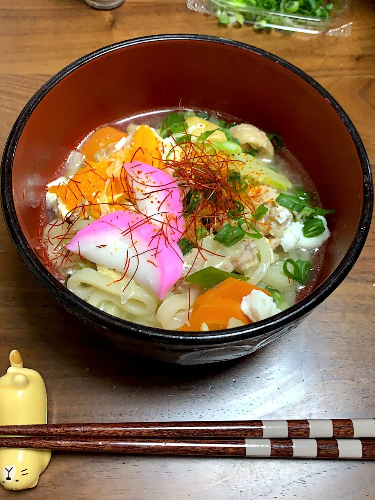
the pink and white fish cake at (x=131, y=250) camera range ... 28 centimeters.
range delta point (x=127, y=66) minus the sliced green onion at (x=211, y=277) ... 4 centimeters.
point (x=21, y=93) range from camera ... 37 centimeters.
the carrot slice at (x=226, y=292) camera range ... 27 centimeters.
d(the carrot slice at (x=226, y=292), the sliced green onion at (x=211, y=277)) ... 1 centimeter.
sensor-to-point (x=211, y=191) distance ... 30 centimeters.
